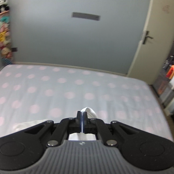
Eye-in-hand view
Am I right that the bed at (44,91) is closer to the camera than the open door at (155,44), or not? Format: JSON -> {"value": true}
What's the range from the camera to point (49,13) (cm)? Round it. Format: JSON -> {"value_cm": 115}
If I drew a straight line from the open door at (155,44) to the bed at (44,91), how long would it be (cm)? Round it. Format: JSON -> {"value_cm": 178}
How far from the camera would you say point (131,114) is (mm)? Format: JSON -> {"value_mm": 684}
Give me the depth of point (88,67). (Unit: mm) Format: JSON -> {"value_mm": 1762}
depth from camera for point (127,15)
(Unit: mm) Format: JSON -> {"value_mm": 1162}
